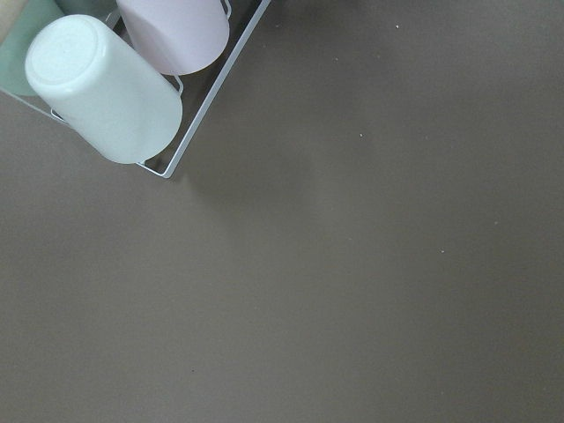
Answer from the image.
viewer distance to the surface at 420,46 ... 15.2 inches
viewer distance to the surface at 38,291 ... 15.3 inches
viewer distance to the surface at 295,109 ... 15.3 inches
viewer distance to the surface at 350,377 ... 14.2 inches
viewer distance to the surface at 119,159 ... 11.7 inches
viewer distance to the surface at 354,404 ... 14.1 inches
